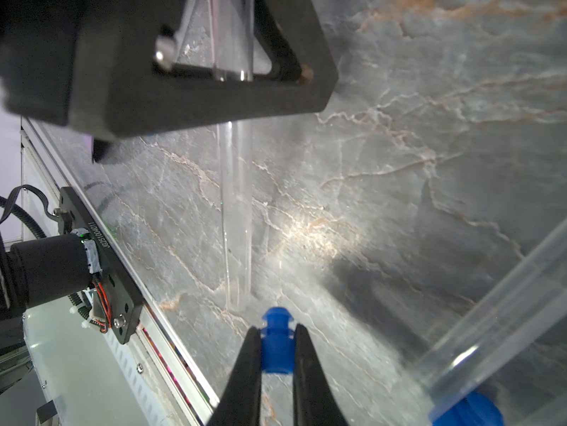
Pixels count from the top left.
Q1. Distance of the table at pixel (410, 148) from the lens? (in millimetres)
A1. ~95 millimetres

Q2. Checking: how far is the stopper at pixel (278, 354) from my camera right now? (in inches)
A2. ~3.2 inches

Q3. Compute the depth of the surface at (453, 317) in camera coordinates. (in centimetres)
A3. ~9.6 centimetres

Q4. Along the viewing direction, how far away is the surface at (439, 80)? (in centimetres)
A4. ~8.8 centimetres

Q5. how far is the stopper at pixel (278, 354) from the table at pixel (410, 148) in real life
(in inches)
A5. ~3.4 inches

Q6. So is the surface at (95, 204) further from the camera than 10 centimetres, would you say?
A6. yes

